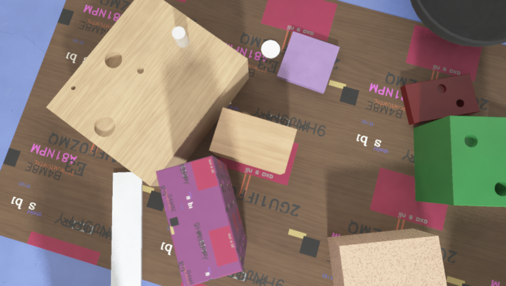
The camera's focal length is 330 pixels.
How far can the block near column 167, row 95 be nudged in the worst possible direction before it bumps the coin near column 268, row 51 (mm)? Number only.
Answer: 31
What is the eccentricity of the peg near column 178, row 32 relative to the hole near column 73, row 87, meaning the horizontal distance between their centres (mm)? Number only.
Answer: 114
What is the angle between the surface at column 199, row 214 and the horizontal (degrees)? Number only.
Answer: 0
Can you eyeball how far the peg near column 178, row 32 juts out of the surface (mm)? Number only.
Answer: 19
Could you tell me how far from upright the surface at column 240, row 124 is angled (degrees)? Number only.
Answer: 90
